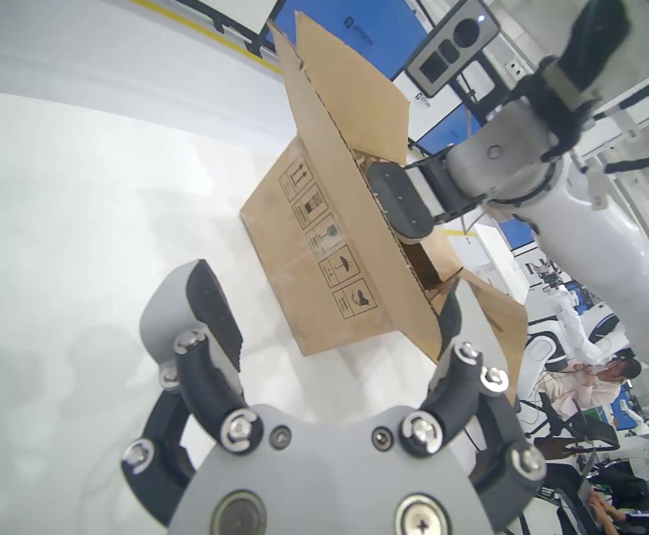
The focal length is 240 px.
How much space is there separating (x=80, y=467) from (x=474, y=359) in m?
0.287

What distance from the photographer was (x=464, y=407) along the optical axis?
64 mm

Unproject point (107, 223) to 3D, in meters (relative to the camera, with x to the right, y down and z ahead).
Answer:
(-0.240, -0.047, 0.247)

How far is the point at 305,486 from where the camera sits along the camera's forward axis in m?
0.050

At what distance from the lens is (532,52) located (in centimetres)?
397.6

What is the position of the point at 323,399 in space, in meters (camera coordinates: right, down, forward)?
(-0.010, 0.185, 0.335)

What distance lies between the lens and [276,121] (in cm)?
177.1

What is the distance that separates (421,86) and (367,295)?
193 mm

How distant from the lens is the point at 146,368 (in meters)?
0.222

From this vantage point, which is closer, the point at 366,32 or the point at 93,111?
the point at 93,111

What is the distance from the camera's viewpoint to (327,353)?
1.223 feet

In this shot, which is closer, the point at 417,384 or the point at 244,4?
the point at 417,384

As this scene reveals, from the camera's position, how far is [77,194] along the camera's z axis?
0.238 metres

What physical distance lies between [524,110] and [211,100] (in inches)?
69.62

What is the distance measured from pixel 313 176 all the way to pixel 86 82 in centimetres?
137.8

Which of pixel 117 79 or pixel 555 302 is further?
pixel 555 302

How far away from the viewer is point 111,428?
0.620ft

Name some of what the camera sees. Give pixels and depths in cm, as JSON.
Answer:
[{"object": "desk", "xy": [76, 201], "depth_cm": 23.5}, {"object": "box", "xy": [325, 244], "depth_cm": 27.6}]
